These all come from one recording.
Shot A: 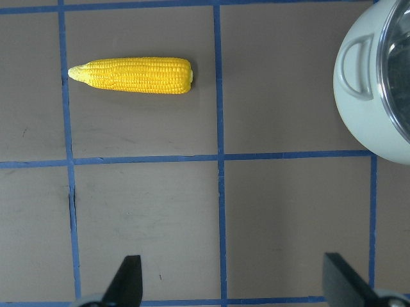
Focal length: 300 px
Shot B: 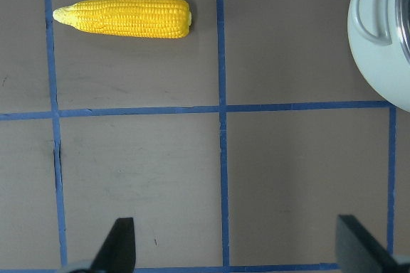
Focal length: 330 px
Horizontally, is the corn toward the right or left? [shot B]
Left
